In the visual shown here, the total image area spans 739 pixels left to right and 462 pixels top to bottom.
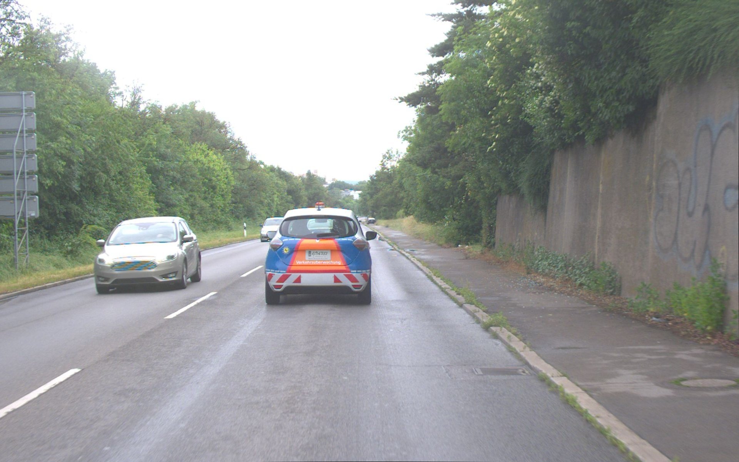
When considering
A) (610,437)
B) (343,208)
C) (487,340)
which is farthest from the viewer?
(343,208)

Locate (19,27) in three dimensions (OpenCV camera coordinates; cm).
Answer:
(-1345, -764, 5097)

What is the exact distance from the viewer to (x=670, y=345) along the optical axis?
45.4ft

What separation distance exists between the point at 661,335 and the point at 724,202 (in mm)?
1636

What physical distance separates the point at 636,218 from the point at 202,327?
6.80 metres

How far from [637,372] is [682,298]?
423 cm

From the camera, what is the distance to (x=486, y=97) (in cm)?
3063

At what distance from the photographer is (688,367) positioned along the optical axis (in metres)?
11.9

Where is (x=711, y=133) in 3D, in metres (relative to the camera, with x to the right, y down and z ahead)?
(3.99, -1.07, 15.31)

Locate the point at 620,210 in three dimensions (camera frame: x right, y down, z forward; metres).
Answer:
(3.97, -0.25, 20.67)

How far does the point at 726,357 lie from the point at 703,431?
3.95m

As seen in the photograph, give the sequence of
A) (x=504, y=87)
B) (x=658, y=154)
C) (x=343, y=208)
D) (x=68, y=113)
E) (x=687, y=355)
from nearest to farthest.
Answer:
(x=687, y=355), (x=658, y=154), (x=343, y=208), (x=504, y=87), (x=68, y=113)

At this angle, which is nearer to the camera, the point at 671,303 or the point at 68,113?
the point at 671,303

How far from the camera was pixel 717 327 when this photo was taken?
13787mm

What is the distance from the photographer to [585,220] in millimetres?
24072

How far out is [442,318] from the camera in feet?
60.5

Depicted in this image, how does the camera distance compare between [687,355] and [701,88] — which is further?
[701,88]

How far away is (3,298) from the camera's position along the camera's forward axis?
82.2ft

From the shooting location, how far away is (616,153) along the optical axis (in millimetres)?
21554

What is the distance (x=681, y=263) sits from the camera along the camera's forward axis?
16.3 metres

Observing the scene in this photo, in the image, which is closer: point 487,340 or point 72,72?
point 487,340

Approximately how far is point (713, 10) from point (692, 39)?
1.63 ft

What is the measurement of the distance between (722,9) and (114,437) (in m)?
8.49
